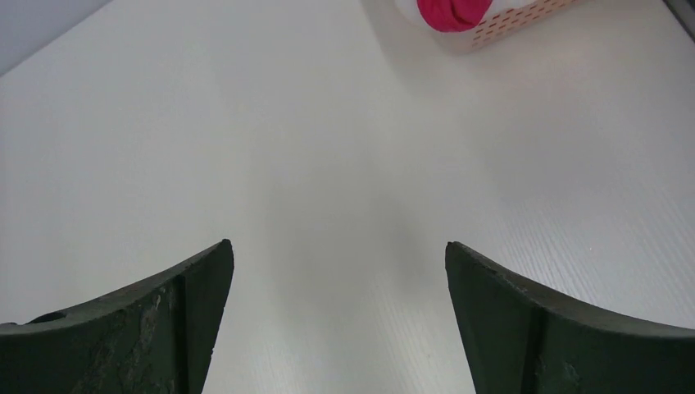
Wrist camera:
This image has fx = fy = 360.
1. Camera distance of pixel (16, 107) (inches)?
21.2
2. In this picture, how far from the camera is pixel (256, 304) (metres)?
0.350
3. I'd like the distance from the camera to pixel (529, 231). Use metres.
0.285
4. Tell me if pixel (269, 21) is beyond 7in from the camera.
yes
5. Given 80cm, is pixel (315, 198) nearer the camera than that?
yes
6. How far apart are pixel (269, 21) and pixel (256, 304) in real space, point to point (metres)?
0.315
